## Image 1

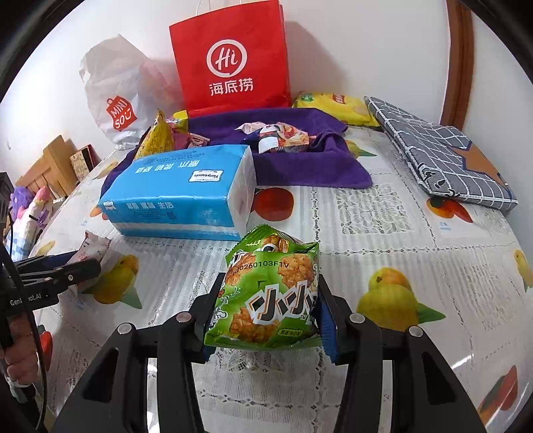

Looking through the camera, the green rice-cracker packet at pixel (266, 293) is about 8 centimeters away.
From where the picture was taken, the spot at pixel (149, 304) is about 14 centimeters away.
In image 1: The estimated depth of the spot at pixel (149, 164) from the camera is 18 centimeters.
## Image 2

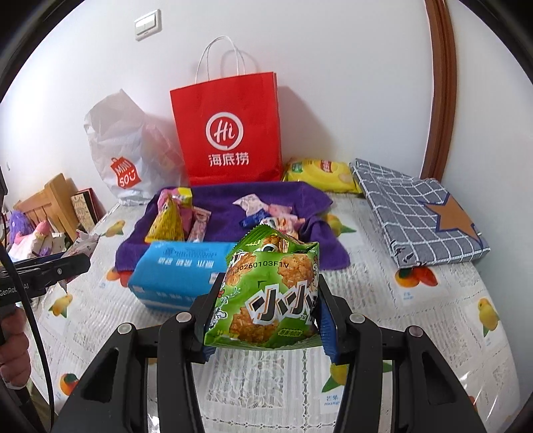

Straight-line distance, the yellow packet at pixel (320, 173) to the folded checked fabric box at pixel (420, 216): 25 centimeters.
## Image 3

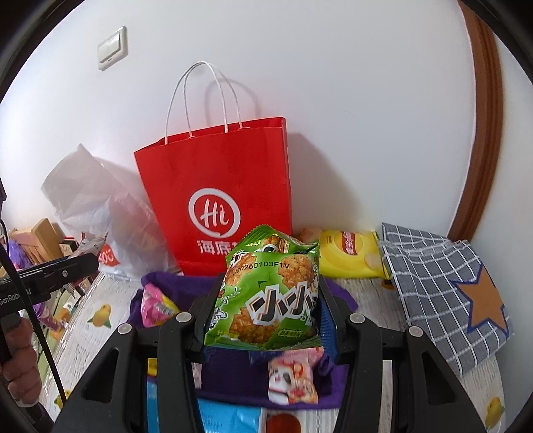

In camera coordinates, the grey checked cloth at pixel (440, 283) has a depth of 28 centimeters.
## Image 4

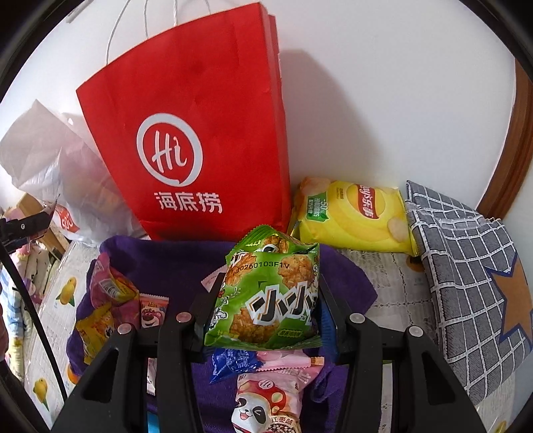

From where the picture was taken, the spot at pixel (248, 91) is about 12 centimeters away.
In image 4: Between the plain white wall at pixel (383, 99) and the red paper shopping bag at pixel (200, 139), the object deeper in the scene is the plain white wall.
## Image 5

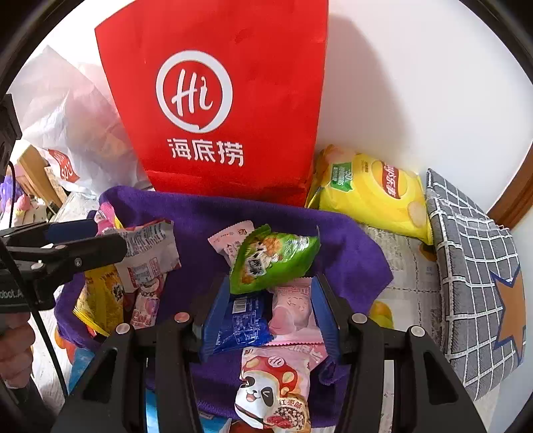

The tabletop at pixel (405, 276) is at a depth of 20 centimeters.
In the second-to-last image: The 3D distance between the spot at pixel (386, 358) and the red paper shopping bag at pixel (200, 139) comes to 20 centimeters.
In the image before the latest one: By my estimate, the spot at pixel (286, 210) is 24 centimeters from the camera.
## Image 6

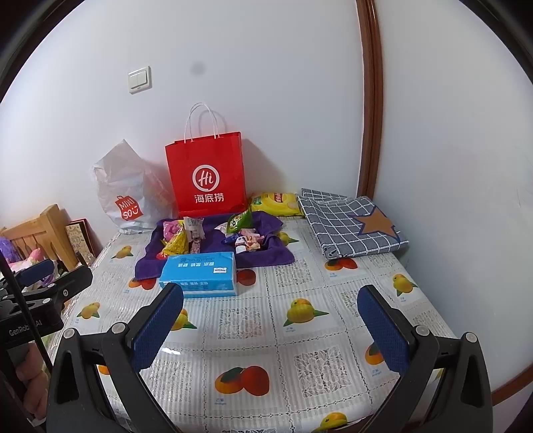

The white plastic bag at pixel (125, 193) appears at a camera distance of 51 centimeters.
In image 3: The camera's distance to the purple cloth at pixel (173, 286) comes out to 35 centimeters.
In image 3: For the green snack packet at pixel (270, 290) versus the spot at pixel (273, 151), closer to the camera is the green snack packet at pixel (270, 290).
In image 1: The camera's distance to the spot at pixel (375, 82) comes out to 37 centimeters.
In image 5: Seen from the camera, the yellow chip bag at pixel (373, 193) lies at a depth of 22 centimeters.
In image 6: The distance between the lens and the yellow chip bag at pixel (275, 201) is 67 centimeters.
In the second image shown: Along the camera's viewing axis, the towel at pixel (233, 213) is 40 centimeters out.
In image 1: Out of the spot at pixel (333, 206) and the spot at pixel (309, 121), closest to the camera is the spot at pixel (333, 206).
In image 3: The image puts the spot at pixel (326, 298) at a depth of 9 centimeters.
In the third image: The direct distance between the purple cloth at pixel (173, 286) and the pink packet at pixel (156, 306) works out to 10 centimeters.
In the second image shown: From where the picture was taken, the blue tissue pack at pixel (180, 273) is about 22 centimeters away.
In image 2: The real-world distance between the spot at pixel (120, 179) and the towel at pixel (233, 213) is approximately 34 centimeters.
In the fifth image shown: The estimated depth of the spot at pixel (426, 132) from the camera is 21 centimeters.
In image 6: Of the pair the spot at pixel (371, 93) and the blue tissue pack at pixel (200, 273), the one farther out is the spot at pixel (371, 93).
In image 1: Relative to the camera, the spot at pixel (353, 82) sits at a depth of 38 centimeters.
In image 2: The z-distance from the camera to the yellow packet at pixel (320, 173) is 45 centimeters.
